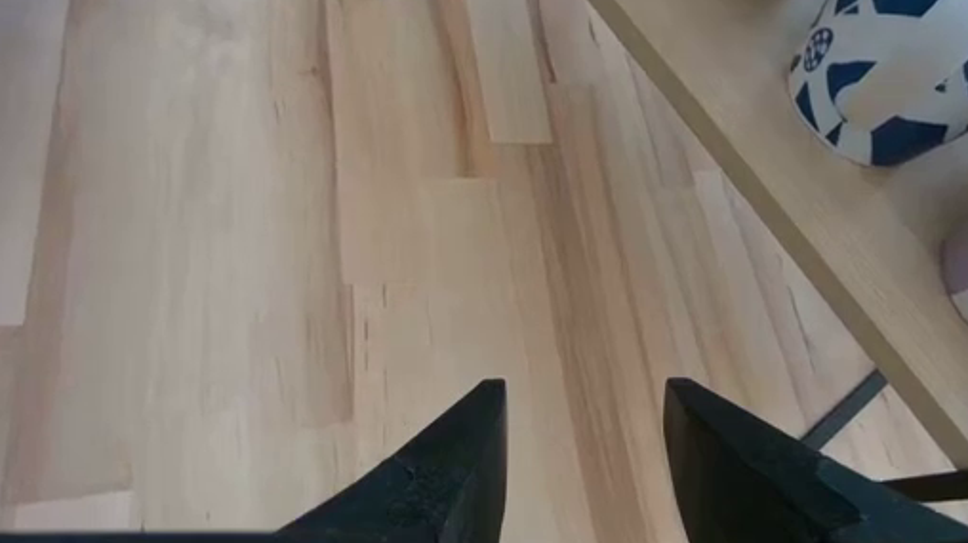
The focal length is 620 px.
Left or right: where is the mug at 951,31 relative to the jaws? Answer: From what I can see, right.
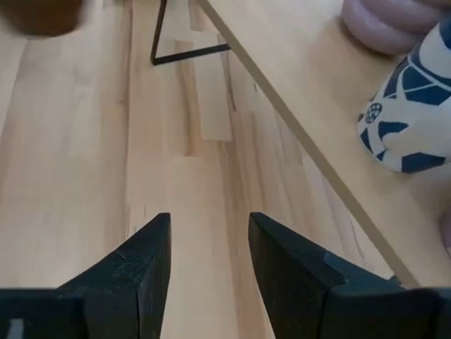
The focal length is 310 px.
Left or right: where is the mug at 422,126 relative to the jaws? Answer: From what I can see, right.
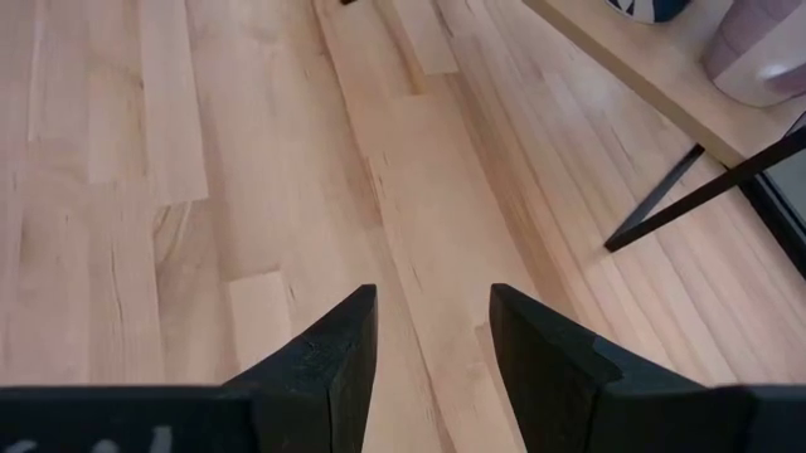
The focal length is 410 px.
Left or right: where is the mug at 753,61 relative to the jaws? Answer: From what I can see, right.
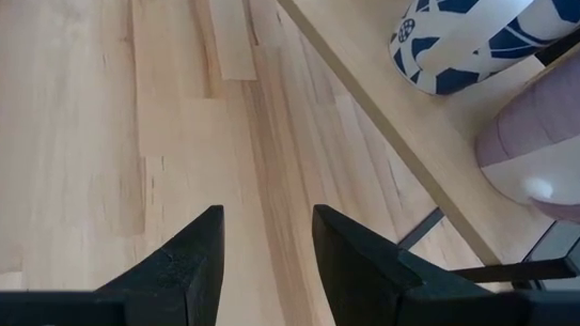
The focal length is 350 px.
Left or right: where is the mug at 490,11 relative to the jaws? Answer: From what I can see, right.
